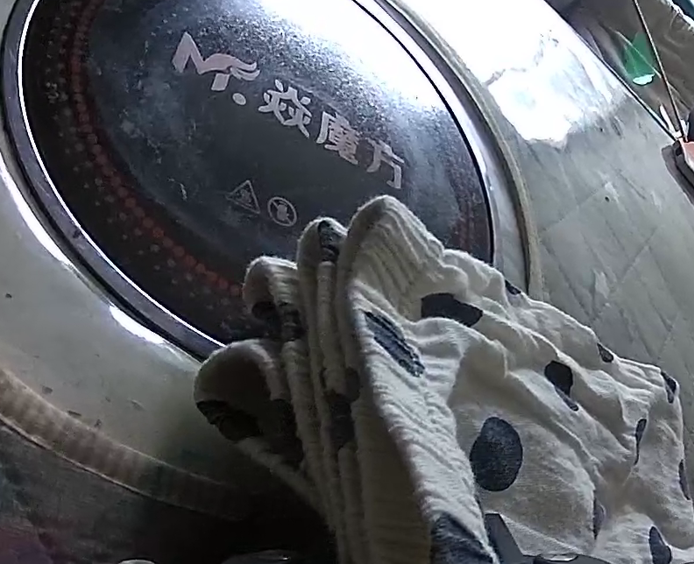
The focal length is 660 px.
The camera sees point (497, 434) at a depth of 17 cm.
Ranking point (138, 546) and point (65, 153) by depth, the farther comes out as point (65, 153).
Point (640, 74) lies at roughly 172 cm from the camera.
